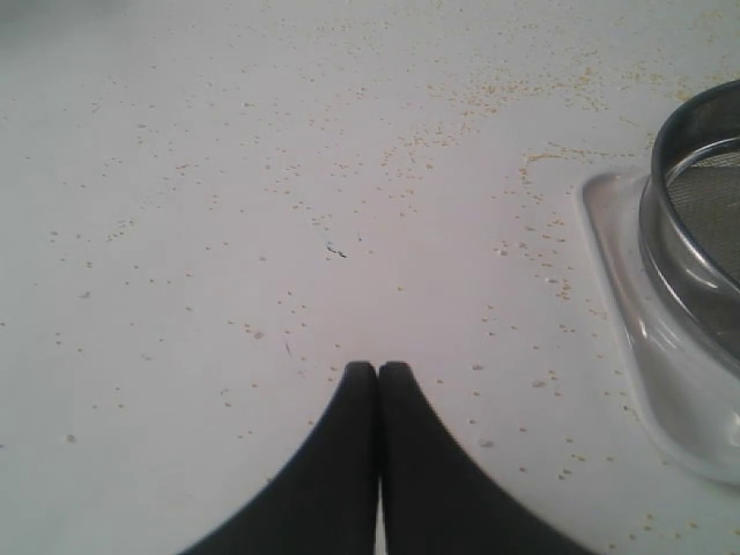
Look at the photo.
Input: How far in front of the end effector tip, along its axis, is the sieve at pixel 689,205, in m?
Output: 0.22 metres.
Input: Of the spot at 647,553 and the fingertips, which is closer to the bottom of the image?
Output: The spot at 647,553.
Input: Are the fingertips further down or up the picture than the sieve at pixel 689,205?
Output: Down.
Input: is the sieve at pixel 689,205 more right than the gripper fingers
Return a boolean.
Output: True
